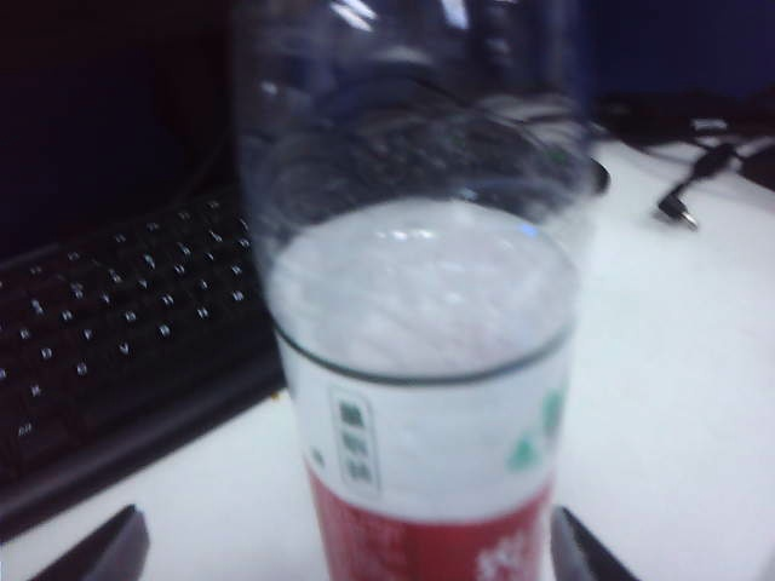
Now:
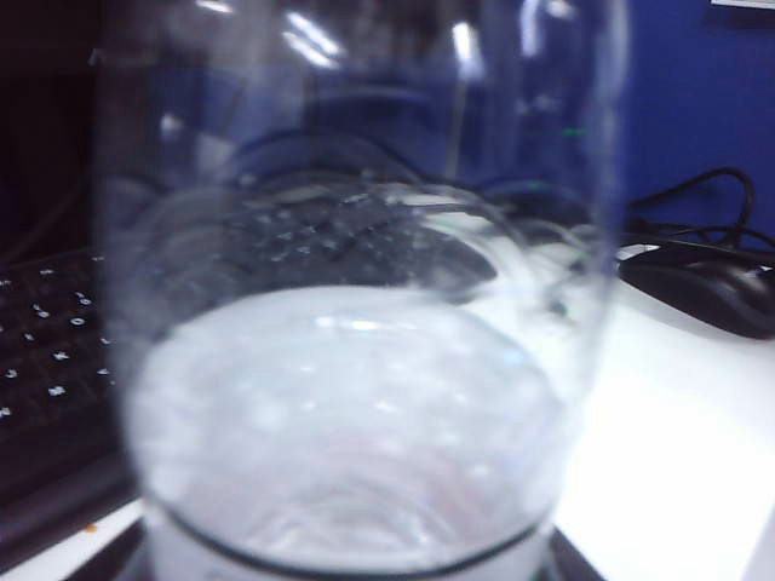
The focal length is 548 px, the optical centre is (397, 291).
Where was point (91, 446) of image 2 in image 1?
[269, 334]
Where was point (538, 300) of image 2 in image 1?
[650, 204]
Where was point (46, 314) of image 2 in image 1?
[221, 237]
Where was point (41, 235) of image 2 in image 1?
[206, 174]
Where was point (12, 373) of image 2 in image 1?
[205, 283]
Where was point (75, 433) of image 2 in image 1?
[257, 325]
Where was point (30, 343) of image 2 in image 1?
[213, 260]
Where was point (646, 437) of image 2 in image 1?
[756, 327]
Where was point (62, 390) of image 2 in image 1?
[242, 294]
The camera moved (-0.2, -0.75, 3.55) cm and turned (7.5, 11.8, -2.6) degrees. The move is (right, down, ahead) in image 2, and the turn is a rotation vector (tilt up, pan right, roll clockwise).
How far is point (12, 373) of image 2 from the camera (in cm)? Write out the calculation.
Same point in image 1: (205, 283)
Lens distortion: small
Without the rotation = (205, 283) rotated by (-7.5, -11.8, 2.6) degrees = (63, 346)
Shift in x = 63 - 12 = 51 px
Pixels from centre = 63 - 397 = -334 px
Depth = (focal length * move right - pixels from centre * move ahead) / shift = (548 * (-0.2) - (-334) * 3.55) / 51 = (-109.6 - (-1185.7)) / 51 = 1076.1 / 51 = 21.1 cm
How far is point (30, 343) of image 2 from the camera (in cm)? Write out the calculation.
Same point in image 1: (213, 260)
Lens distortion: small
Without the rotation = (213, 260) rotated by (-7.5, -11.8, 2.6) degrees = (76, 321)
Shift in x = 76 - 30 = 46 px
Pixels from centre = 76 - 397 = -321 px
Depth = (focal length * move right - pixels from centre * move ahead) / shift = (548 * (-0.2) - (-321) * 3.55) / 46 = (-109.6 - (-1139.55)) / 46 = 1029.95 / 46 = 22.4 cm
